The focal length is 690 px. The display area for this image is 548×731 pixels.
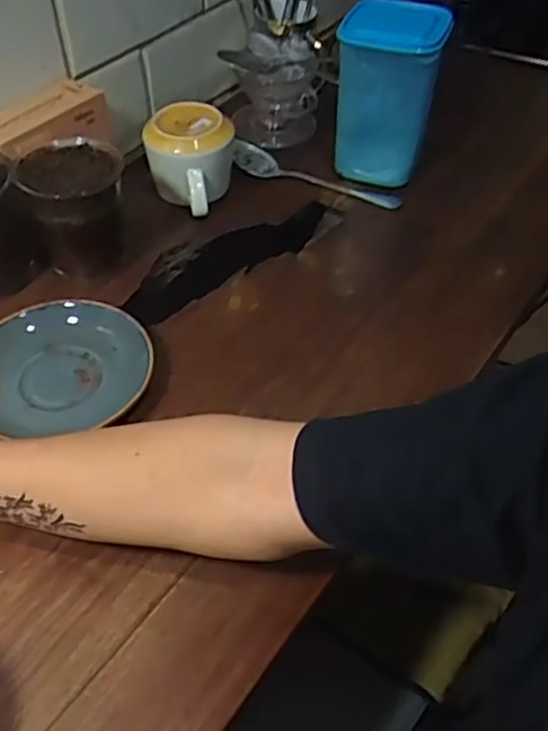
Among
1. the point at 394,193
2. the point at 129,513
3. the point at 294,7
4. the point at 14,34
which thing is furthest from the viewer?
the point at 294,7

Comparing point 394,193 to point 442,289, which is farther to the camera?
point 394,193

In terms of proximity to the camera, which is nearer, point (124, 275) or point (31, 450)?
point (31, 450)

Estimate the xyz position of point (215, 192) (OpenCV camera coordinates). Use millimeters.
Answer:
(-57, -168, 673)

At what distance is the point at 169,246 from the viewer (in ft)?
2.09

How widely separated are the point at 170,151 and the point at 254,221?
0.10 m

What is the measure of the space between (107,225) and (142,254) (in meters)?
0.05

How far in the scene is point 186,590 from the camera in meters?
0.42

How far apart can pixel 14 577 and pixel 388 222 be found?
446 millimetres

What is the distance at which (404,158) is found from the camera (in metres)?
0.68

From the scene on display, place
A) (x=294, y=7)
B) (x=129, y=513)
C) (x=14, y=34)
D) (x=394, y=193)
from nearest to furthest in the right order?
(x=129, y=513)
(x=14, y=34)
(x=394, y=193)
(x=294, y=7)

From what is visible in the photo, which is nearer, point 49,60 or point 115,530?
point 115,530

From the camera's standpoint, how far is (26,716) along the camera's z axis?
14.59 inches

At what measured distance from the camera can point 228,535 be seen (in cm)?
36.7

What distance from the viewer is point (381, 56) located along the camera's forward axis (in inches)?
24.06

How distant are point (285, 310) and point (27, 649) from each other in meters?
0.32

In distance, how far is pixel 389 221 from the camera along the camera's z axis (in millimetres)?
657

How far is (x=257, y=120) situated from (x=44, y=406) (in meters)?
0.41

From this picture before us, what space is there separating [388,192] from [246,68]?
19.1cm

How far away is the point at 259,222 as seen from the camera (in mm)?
667

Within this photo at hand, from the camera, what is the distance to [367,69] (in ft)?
2.04

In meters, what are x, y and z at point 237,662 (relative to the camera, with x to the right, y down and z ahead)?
(-0.021, 0.172, 0.394)

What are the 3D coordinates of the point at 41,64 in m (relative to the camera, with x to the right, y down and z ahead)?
(-0.201, -0.259, 0.595)
